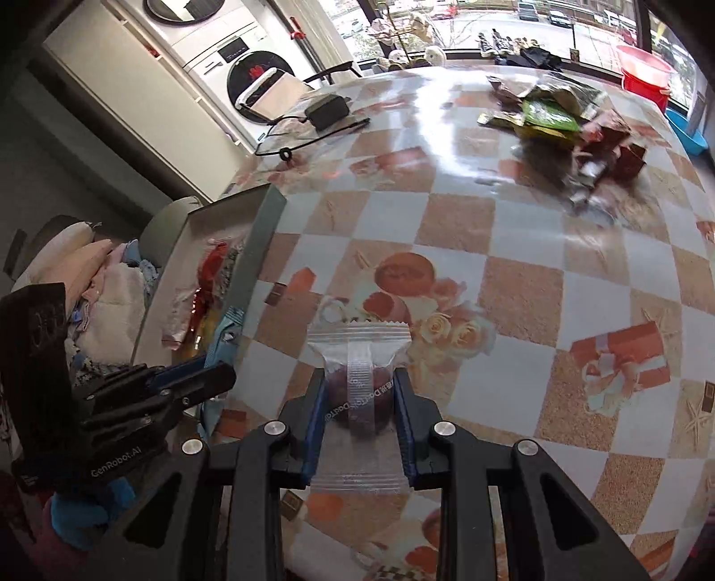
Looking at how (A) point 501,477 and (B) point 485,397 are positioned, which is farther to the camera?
(B) point 485,397

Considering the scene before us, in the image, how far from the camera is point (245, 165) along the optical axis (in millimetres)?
465

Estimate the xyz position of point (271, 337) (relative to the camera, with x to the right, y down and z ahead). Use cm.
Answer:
(-8.4, 3.2, 25.4)

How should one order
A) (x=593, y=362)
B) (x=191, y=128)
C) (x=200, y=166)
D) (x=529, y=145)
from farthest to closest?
(x=200, y=166)
(x=191, y=128)
(x=529, y=145)
(x=593, y=362)

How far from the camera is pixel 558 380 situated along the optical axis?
0.152 meters

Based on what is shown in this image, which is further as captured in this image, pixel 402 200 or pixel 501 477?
pixel 402 200

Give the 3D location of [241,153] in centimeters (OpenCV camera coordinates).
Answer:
(-52.9, -68.1, 104.1)

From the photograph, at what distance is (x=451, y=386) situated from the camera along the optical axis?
0.596 feet

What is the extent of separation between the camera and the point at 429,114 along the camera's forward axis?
1.089 feet

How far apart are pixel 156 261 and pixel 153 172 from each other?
1.413 feet

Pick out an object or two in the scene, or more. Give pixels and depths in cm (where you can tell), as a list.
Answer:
- washing machine [233, 49]
- dark red sweet [360, 358]: 11.4 cm

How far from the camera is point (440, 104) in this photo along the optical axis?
33.5 cm

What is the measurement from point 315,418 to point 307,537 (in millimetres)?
168

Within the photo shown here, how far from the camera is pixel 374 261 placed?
9.88 inches

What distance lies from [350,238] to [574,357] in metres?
0.228

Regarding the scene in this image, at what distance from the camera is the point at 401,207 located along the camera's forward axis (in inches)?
10.60

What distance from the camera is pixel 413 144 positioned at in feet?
1.021

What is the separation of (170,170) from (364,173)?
909mm
